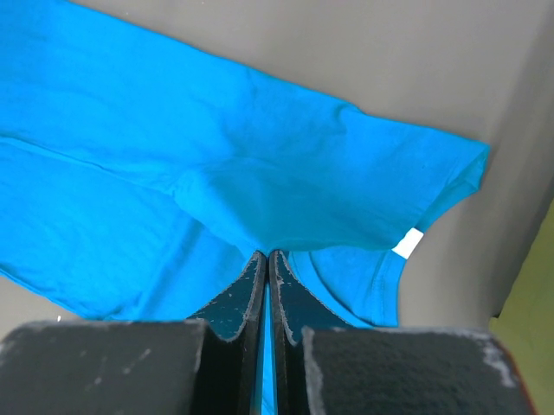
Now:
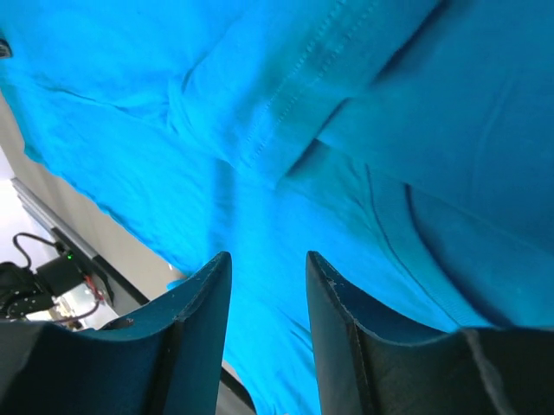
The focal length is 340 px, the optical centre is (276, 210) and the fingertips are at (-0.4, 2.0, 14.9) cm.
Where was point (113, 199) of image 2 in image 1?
[11, 247]
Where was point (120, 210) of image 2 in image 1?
[11, 258]
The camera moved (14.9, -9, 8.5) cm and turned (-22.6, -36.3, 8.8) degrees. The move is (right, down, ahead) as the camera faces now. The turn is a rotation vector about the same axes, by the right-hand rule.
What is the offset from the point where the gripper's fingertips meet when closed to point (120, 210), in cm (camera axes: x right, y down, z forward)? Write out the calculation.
Same point in image 1: (11, 258)
Lens distortion: small
Without the rotation = (11, 258) rotated by (22.6, 36.3, -8.8) degrees = (265, 139)
Disparity in x = 265 - 120 = 145 px
Pixels from centre = 265 - 276 = -11 px
Depth = (focal length * move right - pixels from centre * move ahead) / disparity = (340 * 14.9 - (-11) * 8.5) / 145 = (5066 - (-93.5)) / 145 = 5159.5 / 145 = 35.6 cm
Right of the camera ~ -16.5 cm
Down from the camera ~ 0.0 cm
Offset = (right, down, depth) - fingertips = (-16.5, 0.0, 35.6) - (-0.4, 2.0, 14.9) = (-16.1, -2.0, 20.7) cm
If I closed now, would that point be between the fingertips? no
